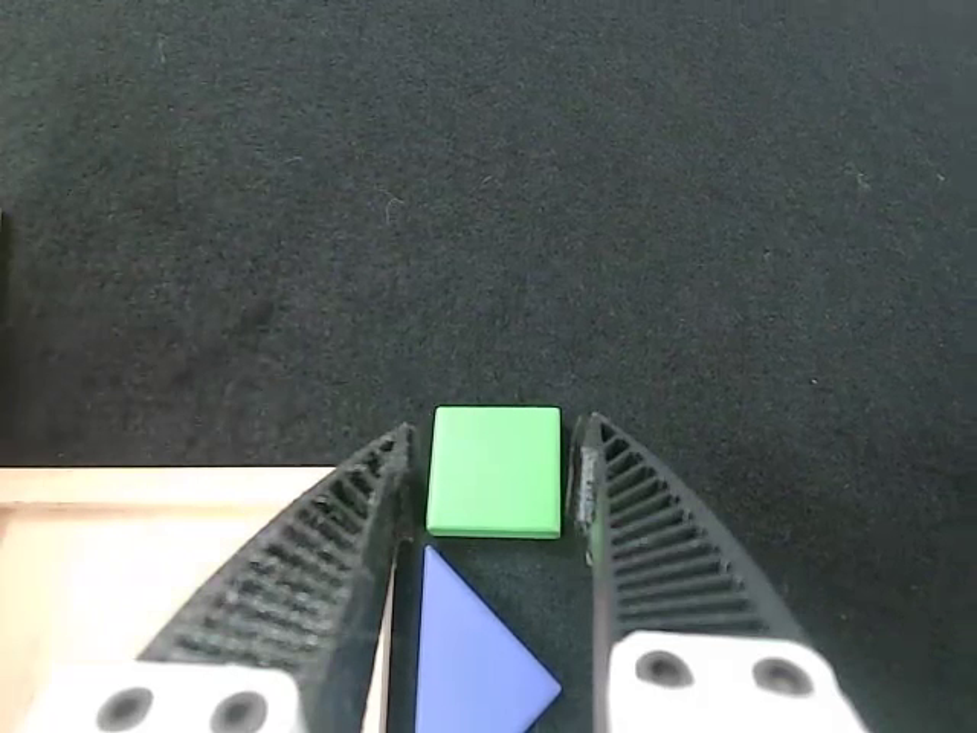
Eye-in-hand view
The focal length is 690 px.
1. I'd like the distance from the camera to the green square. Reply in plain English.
Roughly 18.6 cm.
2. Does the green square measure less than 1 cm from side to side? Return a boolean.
False
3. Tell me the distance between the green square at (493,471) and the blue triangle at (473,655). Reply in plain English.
Roughly 4.6 cm in a straight line.
